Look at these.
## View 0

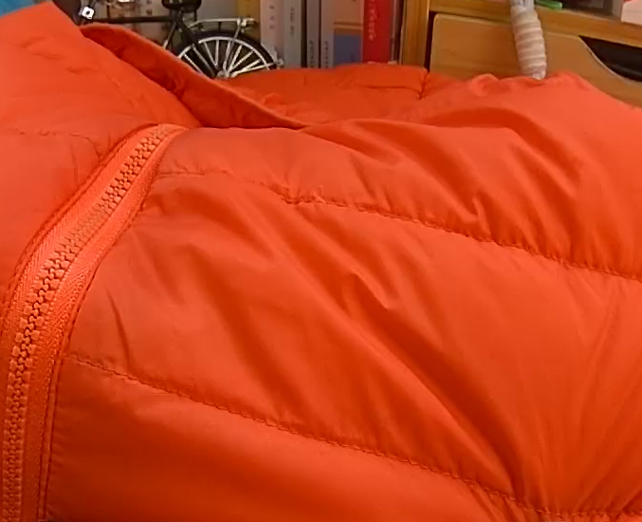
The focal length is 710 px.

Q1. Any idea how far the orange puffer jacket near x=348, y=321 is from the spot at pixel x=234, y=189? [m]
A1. 0.039 meters

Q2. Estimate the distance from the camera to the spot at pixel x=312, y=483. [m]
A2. 0.129 meters

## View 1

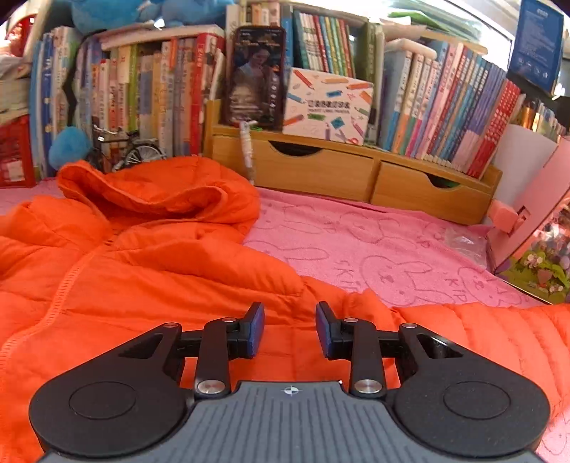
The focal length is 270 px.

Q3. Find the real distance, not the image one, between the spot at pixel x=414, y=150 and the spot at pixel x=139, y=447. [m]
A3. 0.419 meters

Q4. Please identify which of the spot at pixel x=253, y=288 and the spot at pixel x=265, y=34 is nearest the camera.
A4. The spot at pixel x=253, y=288

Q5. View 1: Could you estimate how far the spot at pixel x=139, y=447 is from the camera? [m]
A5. 0.033 meters

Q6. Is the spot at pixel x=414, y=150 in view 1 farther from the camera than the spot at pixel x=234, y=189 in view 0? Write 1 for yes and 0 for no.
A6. 1

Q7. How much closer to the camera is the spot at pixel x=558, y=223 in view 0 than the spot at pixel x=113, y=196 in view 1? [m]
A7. 0.061 meters

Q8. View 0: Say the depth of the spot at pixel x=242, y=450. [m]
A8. 0.128 meters

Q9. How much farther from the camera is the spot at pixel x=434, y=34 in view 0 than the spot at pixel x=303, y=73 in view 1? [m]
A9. 0.057 meters

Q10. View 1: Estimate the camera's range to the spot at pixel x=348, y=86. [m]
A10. 0.304 meters

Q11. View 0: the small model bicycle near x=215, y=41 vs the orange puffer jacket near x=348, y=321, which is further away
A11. The small model bicycle

